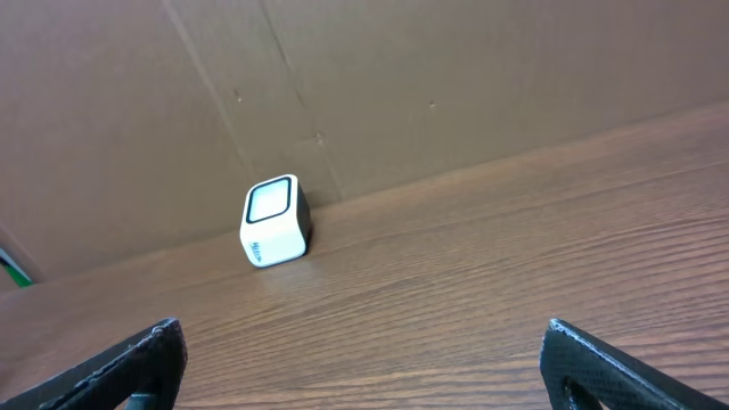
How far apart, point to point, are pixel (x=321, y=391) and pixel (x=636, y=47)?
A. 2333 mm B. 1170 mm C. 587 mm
C. 587 mm
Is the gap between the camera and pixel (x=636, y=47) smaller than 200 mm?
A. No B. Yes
A. No
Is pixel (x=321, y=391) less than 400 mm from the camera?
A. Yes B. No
A. Yes
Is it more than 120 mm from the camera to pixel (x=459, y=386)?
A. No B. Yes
B. Yes
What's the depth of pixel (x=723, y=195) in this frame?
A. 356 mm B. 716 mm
A. 356 mm
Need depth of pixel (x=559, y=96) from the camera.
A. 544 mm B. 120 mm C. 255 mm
A. 544 mm
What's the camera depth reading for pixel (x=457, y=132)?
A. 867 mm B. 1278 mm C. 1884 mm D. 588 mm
D. 588 mm
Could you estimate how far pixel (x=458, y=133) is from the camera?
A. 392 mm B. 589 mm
B. 589 mm
